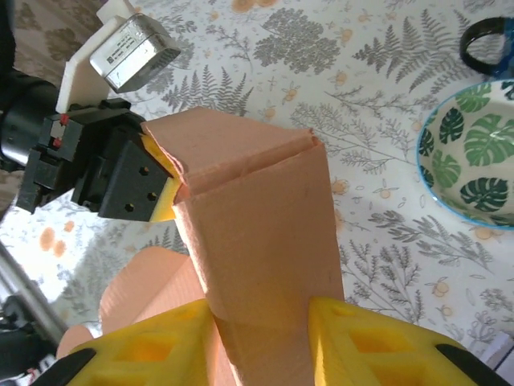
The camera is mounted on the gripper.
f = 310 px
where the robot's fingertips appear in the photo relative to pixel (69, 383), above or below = Above.
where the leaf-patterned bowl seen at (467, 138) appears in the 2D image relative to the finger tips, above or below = Above.
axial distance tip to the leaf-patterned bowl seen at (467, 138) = 8.3 inches.
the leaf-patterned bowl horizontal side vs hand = Right.
